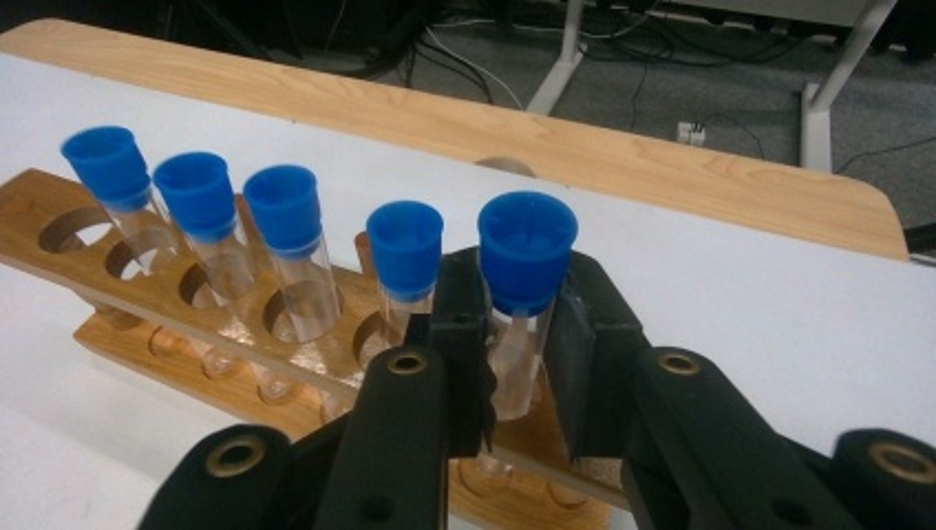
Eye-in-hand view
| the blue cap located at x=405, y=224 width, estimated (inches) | 0.5 |
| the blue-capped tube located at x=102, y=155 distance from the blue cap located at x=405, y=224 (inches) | 3.6 |
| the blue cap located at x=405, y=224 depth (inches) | 3.5 |
